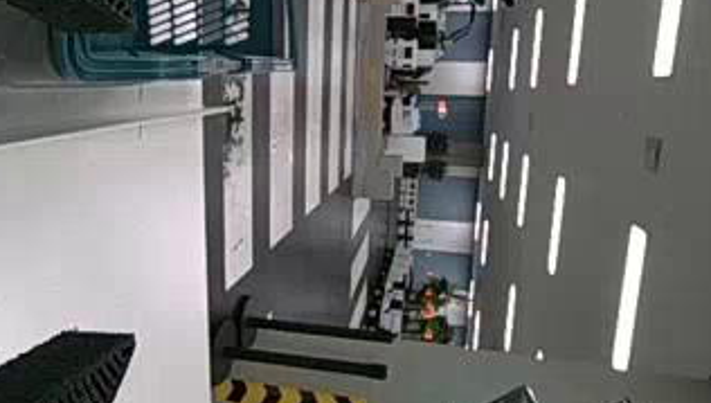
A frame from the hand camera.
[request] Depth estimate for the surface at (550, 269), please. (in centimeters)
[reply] 655 centimeters
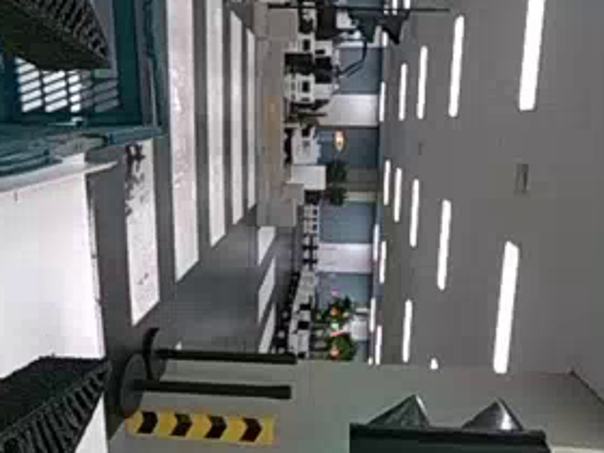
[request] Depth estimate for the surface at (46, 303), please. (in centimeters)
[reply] 54 centimeters
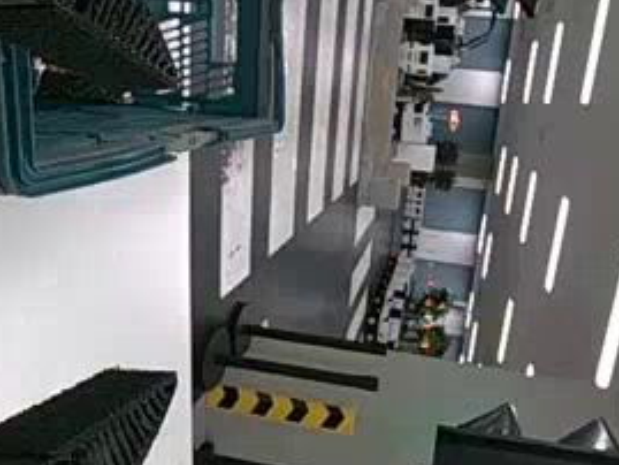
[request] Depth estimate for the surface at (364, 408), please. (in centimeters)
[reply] 262 centimeters
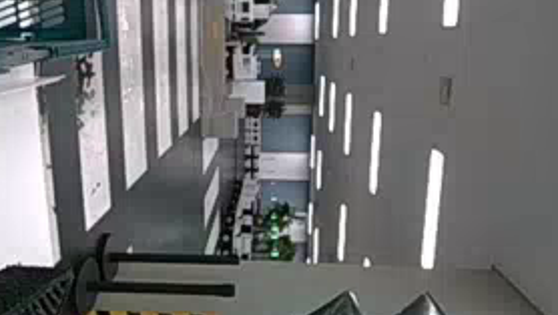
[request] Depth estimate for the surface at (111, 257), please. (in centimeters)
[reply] 280 centimeters
